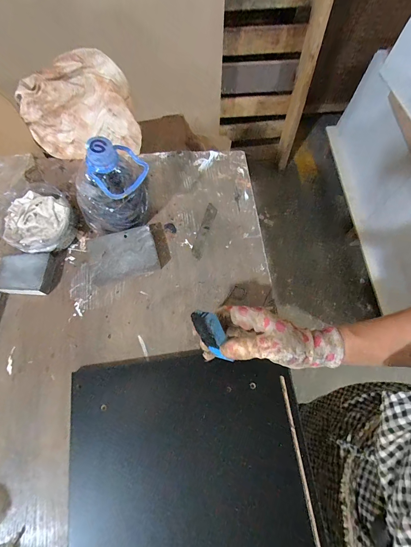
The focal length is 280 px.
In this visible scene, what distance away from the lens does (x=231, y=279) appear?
42.6 centimetres

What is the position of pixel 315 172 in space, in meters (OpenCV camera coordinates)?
(0.598, -0.552, 1.533)

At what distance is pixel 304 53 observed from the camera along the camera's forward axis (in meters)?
1.142

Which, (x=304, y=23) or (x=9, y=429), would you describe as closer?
(x=9, y=429)

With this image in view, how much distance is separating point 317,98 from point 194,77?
684 mm

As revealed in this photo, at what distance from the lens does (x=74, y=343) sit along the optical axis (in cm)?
39.5

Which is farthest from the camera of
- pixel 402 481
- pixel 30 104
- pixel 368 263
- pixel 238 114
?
pixel 238 114

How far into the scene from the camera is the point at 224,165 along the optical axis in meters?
0.487

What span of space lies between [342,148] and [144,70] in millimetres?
1010

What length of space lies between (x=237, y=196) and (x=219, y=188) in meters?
0.035

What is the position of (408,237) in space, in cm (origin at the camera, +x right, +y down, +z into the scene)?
(74.6, -13.1, 103.2)

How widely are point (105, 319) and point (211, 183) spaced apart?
278mm

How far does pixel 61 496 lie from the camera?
33.3cm

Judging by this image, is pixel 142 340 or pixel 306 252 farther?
pixel 306 252

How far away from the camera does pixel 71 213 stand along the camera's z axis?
1.383 feet

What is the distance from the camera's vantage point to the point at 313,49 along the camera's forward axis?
1.118m

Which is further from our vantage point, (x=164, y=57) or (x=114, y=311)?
(x=164, y=57)

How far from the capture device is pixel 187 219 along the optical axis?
46.0 centimetres

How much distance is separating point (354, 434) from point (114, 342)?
37.3cm

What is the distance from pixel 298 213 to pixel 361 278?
0.454 m

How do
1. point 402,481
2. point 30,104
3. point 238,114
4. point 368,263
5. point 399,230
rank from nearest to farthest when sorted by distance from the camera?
point 402,481, point 30,104, point 399,230, point 368,263, point 238,114

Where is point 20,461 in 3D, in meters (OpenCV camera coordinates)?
(-0.228, 0.233, 0.347)

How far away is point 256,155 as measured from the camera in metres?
1.560
